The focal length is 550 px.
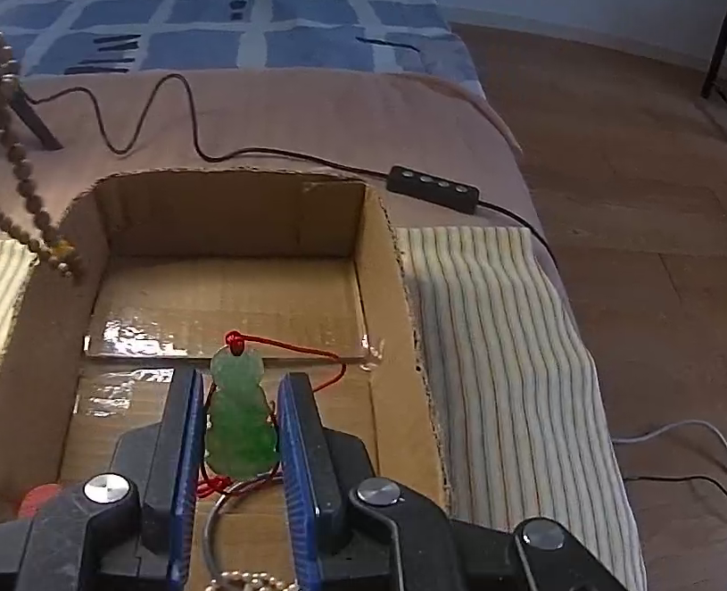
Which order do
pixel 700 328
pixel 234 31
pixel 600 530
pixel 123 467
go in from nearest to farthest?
pixel 123 467 < pixel 600 530 < pixel 234 31 < pixel 700 328

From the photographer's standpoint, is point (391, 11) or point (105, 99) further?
point (391, 11)

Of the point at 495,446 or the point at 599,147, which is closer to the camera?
the point at 495,446

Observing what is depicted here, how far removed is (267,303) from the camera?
31.3 cm

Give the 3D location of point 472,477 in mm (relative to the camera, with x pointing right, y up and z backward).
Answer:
(59, -92, -268)

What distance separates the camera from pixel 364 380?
0.289m

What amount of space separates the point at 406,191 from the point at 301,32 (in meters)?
0.349

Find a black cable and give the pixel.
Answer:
(193, 112)

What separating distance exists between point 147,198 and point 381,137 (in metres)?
0.228

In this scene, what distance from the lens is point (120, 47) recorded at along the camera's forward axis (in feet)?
1.876

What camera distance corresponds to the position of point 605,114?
127.5 cm

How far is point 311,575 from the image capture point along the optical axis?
0.238 ft

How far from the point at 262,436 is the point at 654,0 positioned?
1.992 m

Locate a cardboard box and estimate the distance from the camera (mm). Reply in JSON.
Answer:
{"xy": [22, 380], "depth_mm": 212}

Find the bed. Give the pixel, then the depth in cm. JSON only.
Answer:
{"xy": [297, 119], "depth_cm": 46.3}

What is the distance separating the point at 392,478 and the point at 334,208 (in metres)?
0.156

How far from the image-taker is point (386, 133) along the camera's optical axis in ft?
1.519

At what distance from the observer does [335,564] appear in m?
0.074

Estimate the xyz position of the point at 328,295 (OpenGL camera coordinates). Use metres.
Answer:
(-0.020, 0.000, -0.322)

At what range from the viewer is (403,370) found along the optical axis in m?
0.248
